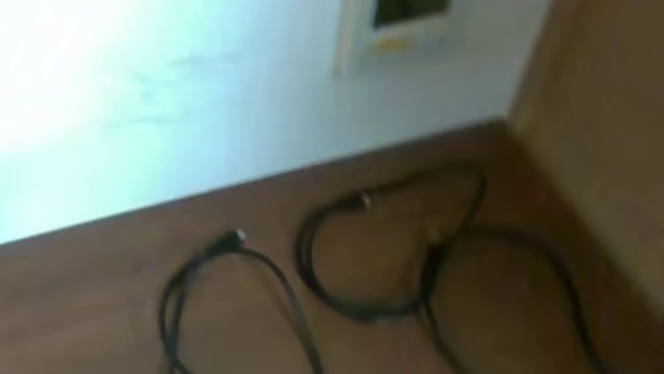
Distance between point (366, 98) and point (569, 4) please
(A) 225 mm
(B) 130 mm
(A)
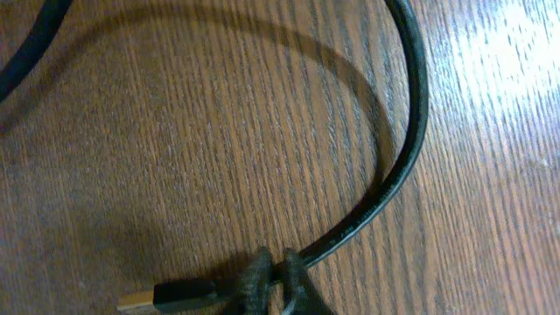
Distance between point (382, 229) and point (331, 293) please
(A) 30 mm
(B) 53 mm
(A)
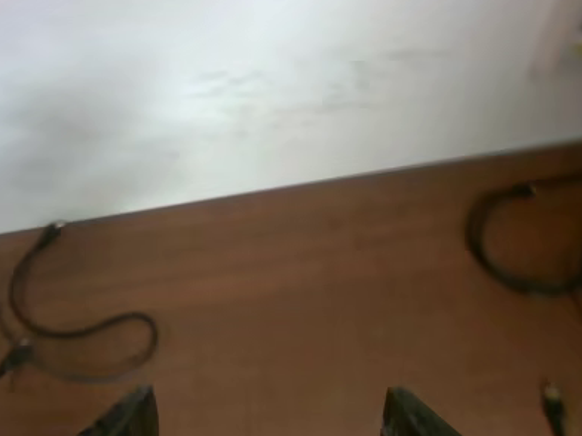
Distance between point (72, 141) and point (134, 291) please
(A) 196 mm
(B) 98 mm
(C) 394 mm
(A)
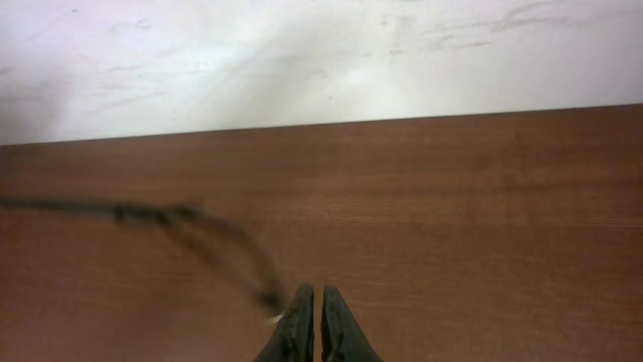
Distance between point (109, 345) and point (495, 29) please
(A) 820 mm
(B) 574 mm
(B)
